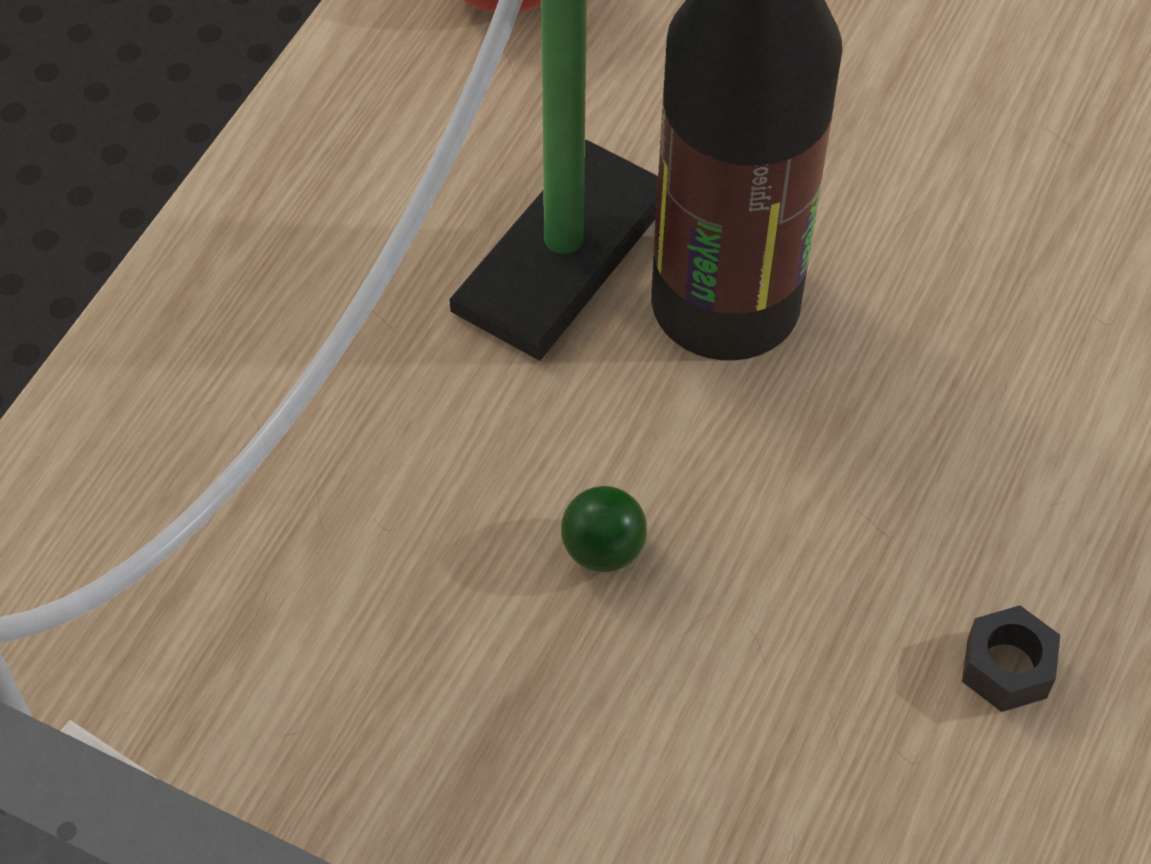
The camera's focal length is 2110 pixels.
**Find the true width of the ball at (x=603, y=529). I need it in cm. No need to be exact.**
4 centimeters

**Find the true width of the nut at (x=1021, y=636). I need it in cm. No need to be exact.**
4 centimeters

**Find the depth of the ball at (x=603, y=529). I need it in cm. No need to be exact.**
95 centimeters

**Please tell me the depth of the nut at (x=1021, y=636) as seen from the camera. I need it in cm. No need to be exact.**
95 centimeters

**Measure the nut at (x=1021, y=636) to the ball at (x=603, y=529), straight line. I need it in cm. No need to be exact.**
19 centimeters

